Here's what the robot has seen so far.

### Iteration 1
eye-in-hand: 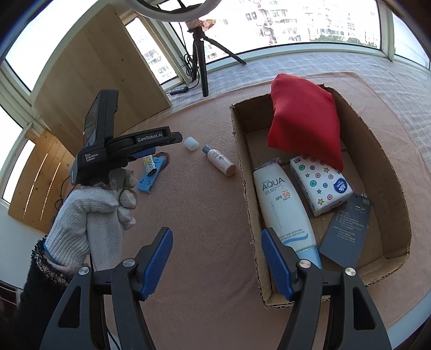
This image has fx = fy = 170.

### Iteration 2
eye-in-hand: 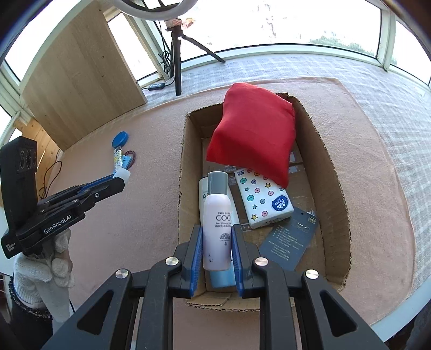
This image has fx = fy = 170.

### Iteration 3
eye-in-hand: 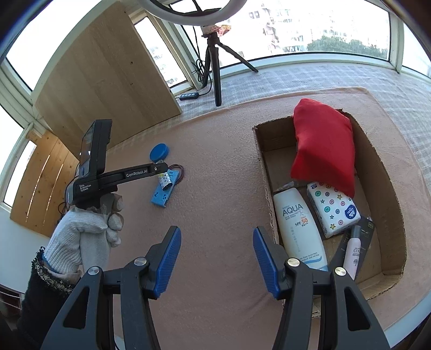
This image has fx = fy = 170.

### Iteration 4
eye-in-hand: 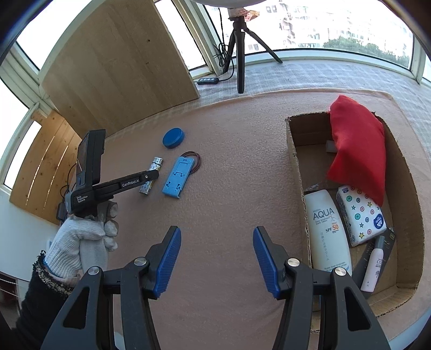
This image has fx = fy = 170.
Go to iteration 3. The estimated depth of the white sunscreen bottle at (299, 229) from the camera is 17.6 centimetres.
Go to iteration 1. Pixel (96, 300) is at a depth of 4.9 centimetres.
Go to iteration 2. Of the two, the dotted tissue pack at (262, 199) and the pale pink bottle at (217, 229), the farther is the dotted tissue pack.
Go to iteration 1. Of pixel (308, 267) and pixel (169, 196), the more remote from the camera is pixel (169, 196).
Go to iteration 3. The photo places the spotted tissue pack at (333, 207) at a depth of 17.0 centimetres.
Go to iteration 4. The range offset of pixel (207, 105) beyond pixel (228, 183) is 9.9 centimetres.
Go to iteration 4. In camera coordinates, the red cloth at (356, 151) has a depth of 12.6 centimetres.
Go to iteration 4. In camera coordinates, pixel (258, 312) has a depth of 16.4 centimetres.
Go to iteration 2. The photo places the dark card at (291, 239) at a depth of 17.6 centimetres.
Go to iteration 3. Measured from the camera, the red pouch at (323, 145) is 16.2 centimetres away.
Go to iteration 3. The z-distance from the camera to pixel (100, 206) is 19.5 centimetres.
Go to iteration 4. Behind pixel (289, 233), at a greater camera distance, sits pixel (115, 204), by 3.1 centimetres.
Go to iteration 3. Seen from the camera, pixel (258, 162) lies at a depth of 27.6 centimetres.
